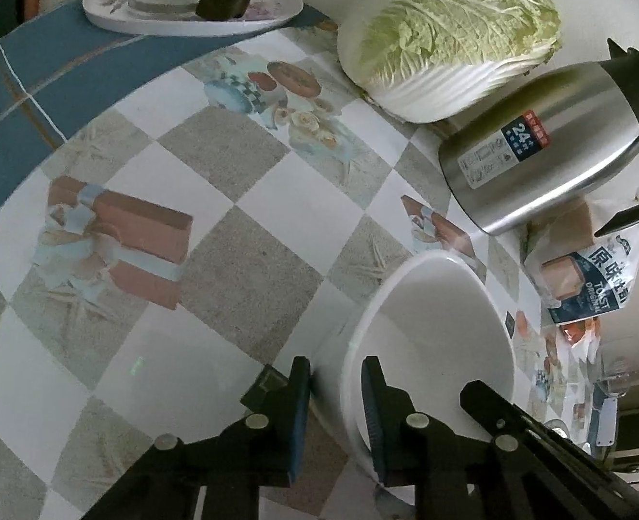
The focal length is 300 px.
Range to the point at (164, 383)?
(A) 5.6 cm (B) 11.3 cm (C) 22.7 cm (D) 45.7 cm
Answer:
B
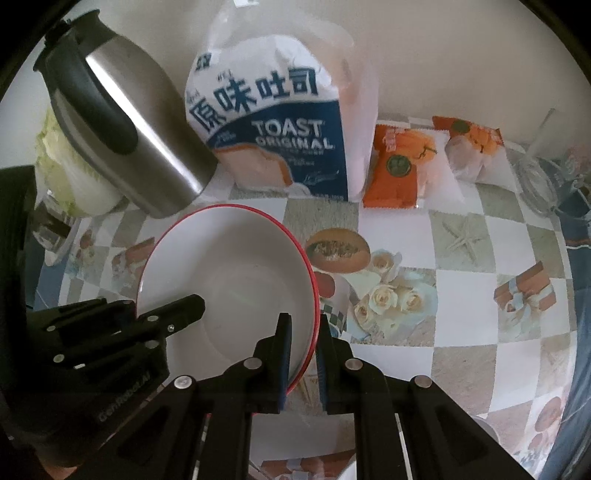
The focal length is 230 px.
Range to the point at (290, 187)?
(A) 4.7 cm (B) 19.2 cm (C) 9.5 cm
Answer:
B
